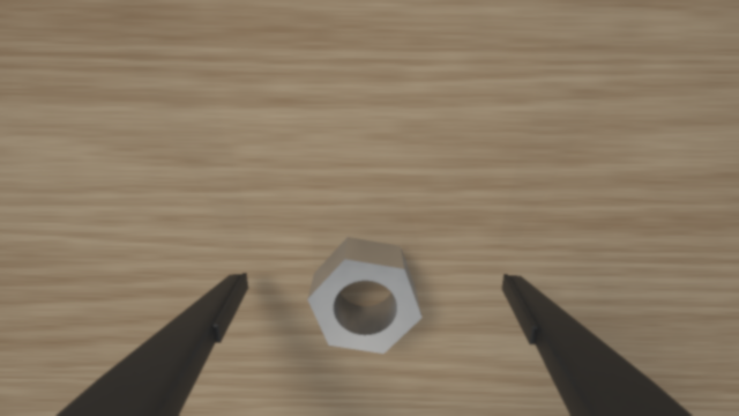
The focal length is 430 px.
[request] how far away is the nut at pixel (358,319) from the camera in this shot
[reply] Approximately 17.7 cm.
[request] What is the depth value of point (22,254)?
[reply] 17.8 cm from the camera.
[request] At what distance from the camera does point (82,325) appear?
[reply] Maybe 19.0 cm.
